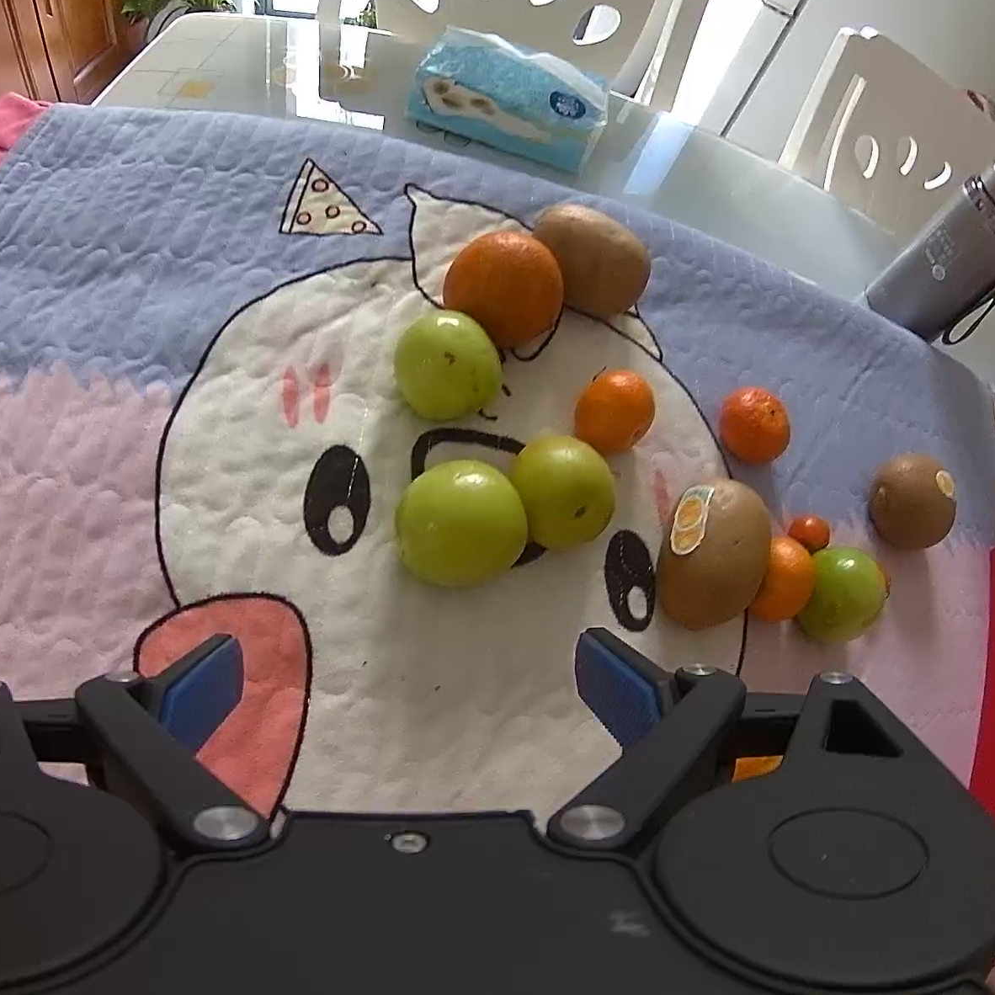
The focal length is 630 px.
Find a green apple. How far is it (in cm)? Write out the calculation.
Pixel: (561, 476)
Opposite edges: (548, 436), (584, 542)
Span in pixels = sqrt((584 - 548)**2 + (542 - 436)**2) = 112 px
Actual span ~ 4.5 cm
Depth = focal length * actual span / span in pixels = 630 * 4.5 / 112 = 25.3 cm
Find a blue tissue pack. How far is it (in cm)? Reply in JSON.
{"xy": [496, 92], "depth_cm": 36.0}
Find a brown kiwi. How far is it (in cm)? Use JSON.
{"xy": [706, 586], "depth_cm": 23.8}
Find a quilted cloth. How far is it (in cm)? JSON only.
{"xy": [121, 430], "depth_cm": 25.5}
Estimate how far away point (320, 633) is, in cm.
24.0
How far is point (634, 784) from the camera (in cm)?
6.5
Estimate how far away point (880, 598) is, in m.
0.238
